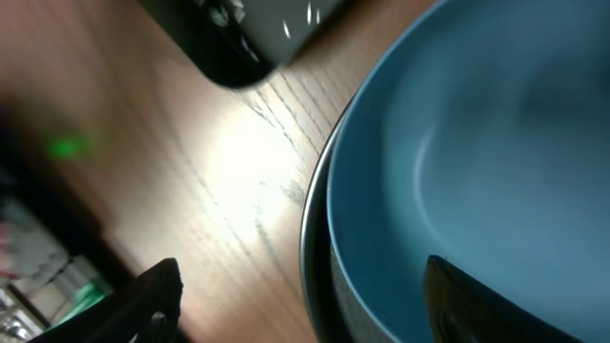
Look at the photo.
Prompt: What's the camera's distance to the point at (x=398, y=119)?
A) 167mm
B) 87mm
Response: A

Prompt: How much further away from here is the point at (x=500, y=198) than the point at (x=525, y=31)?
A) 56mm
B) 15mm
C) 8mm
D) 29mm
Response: D

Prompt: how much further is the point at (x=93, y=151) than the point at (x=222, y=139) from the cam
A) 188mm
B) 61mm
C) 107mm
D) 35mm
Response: D

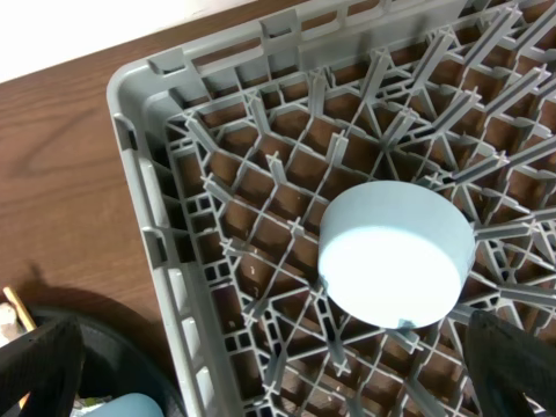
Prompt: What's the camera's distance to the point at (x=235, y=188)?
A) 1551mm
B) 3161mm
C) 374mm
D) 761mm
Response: C

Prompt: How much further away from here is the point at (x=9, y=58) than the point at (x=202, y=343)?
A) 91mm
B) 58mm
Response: A

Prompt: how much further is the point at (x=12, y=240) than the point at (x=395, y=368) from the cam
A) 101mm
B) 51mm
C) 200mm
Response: B

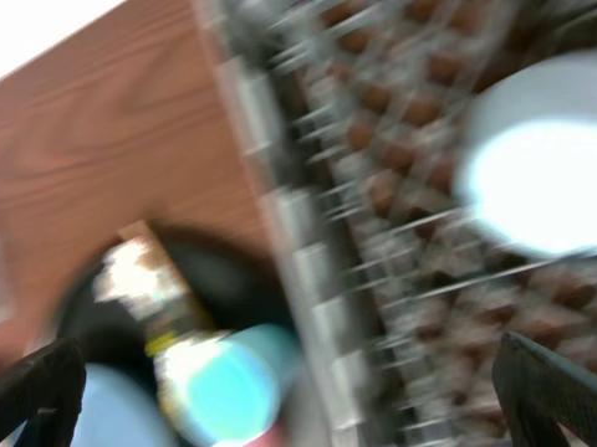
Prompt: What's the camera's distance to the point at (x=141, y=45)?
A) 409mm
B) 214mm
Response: A

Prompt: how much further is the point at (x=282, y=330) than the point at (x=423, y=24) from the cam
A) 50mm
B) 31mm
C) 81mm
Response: A

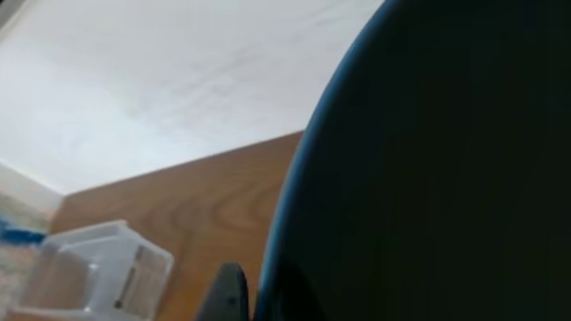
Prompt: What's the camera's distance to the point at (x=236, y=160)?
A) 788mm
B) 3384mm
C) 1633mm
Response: A

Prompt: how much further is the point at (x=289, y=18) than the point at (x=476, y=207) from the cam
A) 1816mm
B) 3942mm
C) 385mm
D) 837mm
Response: C

